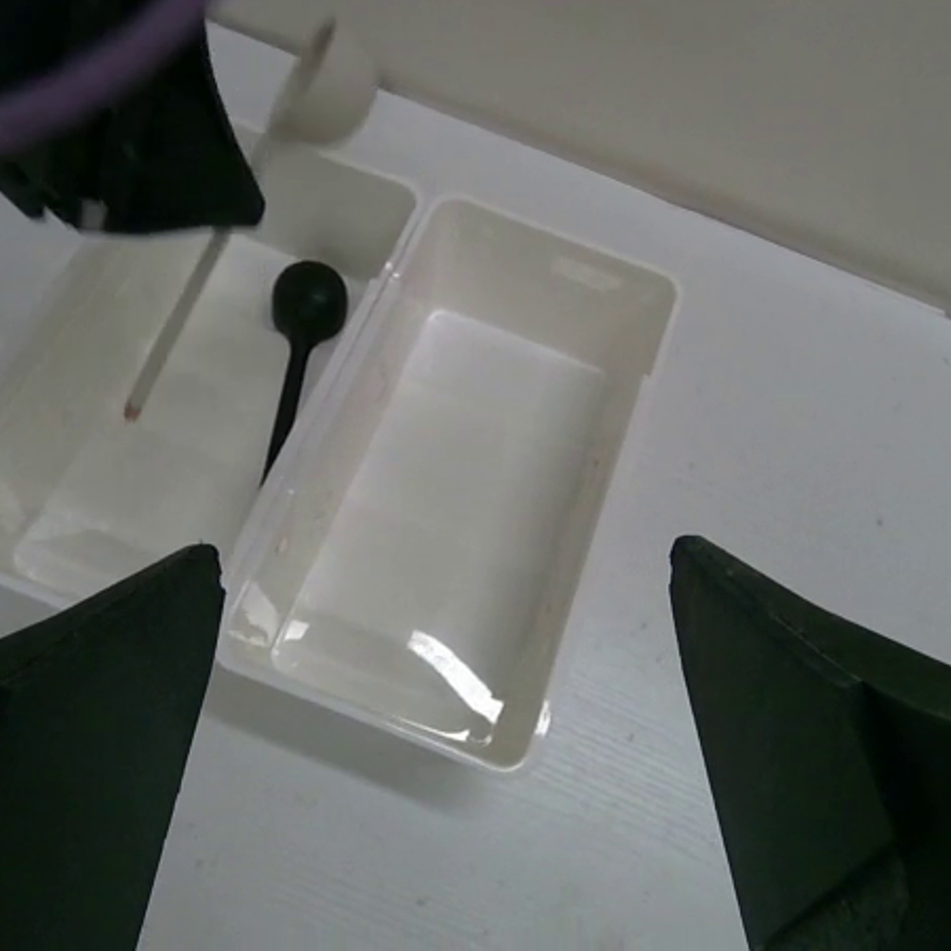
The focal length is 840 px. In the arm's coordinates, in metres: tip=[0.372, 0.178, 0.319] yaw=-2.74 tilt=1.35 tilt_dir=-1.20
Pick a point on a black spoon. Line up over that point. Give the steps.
Black spoon: pixel (308, 292)
Spot straight below the gripper: (403, 734)
Gap right in the image ≈ -0.060 m
Gap up in the image ≈ 0.249 m
Image right, in the arm's axes = (cos(yaw), sin(yaw)) = (cos(-2.74), sin(-2.74)) = (-0.920, -0.391)
Image up, in the arm's axes = (-sin(yaw), cos(yaw)) = (0.391, -0.920)
Move = gap right × image right + gap up × image up = -0.060 × (-0.920, -0.391) + 0.249 × (0.391, -0.920) = (0.153, -0.206) m
Target = tip + move = (0.372, 0.178) + (0.153, -0.206) = (0.525, -0.028) m
Distance to move = √(0.153² + (-0.206)²) = 0.257 m
Already lined up (within 0.02 m)? 0.257 ≥ 0.02, so no
